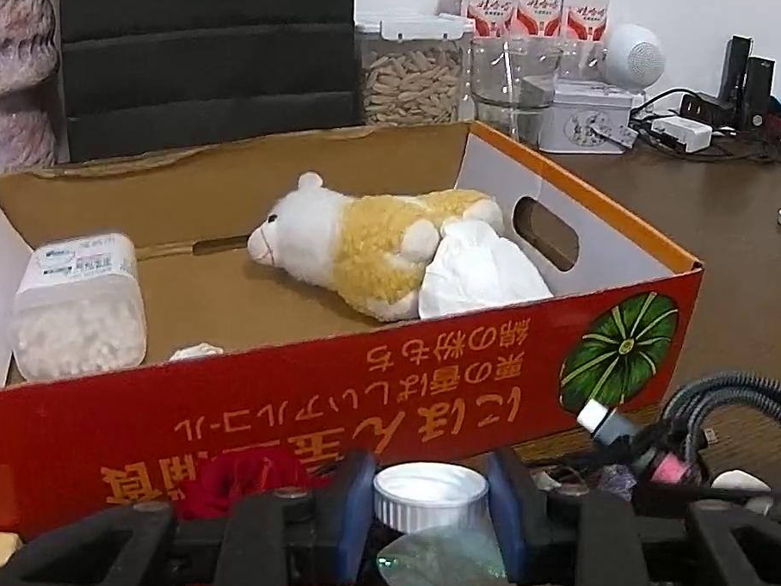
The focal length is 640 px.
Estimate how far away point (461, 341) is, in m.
0.213
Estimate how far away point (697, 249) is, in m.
0.446
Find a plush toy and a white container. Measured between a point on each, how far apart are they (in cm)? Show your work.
Plush toy: pixel (369, 249), depth: about 30.4 cm
White container: pixel (77, 303), depth: about 26.1 cm
Offset across the image: about 13.4 cm
Depth offset = 30.4 - 26.1 = 4.3 cm
Distance = sqrt(offset across the image^2 + depth offset^2) = sqrt(13.4^2 + 4.3^2) = 14.1 cm
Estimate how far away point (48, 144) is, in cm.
50.5
